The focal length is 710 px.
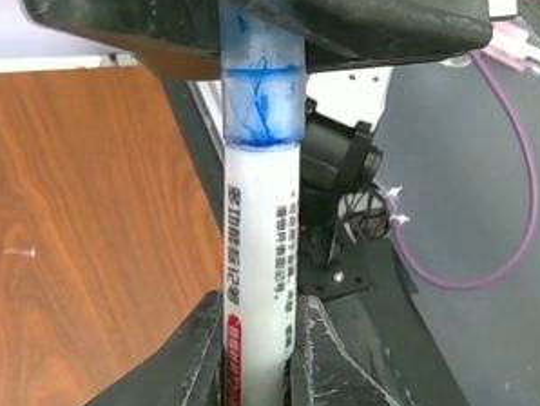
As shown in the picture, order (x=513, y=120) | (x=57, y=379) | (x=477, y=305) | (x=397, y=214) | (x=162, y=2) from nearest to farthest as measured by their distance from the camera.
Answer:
(x=162, y=2) → (x=57, y=379) → (x=477, y=305) → (x=397, y=214) → (x=513, y=120)

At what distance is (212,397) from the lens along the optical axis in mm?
89

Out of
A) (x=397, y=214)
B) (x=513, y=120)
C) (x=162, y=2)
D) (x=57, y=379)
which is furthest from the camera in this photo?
(x=513, y=120)

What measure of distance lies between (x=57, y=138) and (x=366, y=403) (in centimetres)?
65.2

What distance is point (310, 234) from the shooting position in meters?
0.658

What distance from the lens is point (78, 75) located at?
2.491 feet

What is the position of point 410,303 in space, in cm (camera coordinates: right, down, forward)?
(13.1, 9.3, 65.4)

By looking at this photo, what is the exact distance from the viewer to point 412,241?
2.337ft

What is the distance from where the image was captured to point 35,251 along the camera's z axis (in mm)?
608

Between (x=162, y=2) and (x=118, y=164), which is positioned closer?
(x=162, y=2)

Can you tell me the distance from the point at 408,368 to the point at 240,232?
1.789 feet

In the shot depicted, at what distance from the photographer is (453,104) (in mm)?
877

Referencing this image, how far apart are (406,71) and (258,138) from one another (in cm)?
84.0

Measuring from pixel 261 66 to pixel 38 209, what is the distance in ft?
1.914

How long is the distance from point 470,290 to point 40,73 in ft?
1.620

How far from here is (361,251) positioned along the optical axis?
67.9 cm

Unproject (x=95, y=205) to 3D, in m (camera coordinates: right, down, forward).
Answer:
(-0.159, 0.002, 0.653)

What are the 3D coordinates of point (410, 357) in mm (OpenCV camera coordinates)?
(124, 136, 618)

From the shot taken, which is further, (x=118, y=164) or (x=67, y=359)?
(x=118, y=164)

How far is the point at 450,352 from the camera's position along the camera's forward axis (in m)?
0.636

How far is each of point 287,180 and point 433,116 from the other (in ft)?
2.580

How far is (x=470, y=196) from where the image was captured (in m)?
0.776

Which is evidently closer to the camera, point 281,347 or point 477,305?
point 281,347
